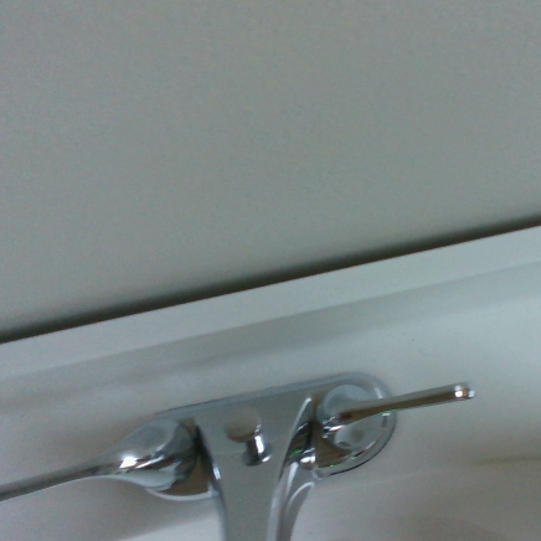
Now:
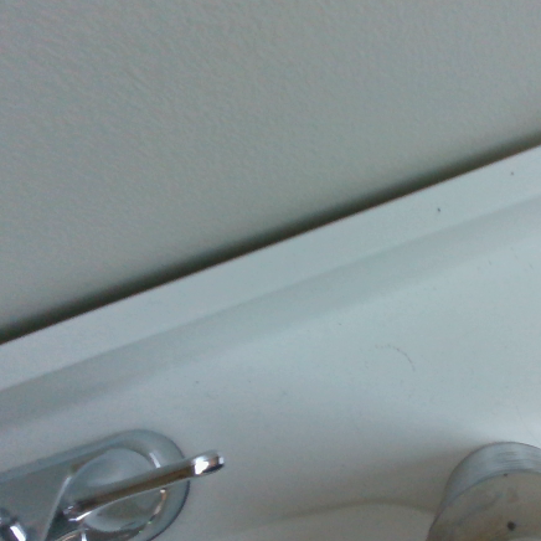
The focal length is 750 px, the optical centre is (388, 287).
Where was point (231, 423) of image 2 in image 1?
[436, 378]
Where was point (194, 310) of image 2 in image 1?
[451, 270]
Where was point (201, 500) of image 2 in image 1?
[402, 440]
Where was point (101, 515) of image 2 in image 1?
[345, 432]
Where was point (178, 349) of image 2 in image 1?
[410, 306]
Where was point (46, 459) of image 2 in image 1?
[277, 388]
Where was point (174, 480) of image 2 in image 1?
[435, 401]
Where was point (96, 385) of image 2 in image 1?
[330, 329]
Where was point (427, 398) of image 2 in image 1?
out of view
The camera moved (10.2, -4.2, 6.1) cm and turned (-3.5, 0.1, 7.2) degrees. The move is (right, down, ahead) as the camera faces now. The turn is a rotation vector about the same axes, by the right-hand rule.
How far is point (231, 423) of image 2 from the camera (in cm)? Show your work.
In image 1: (436, 378)
Lens distortion: small
Without the rotation = (436, 378) rotated by (3.5, -0.1, -7.2) degrees = (443, 325)
Disparity in x = 443 − 231 = 212 px
Pixels from centre = 443 − 388 = 55 px
Depth = (focal length × move right − pixels from centre × move ahead) / disparity = (750 × 10.2 − 55 × 6.1) / 212 = (7650 − 335.5) / 212 = 7314.5 / 212 = 34.5 cm
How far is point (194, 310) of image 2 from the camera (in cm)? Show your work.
In image 1: (451, 270)
Lens distortion: small
Without the rotation = (451, 270) rotated by (3.5, -0.1, -7.2) degrees = (444, 216)
Disparity in x = 444 − 194 = 250 px
Pixels from centre = 444 − 388 = 56 px
Depth = (focal length × move right − pixels from centre × move ahead) / disparity = (750 × 10.2 − 56 × 6.1) / 250 = (7650 − 341.6) / 250 = 7308.4 / 250 = 29.2 cm
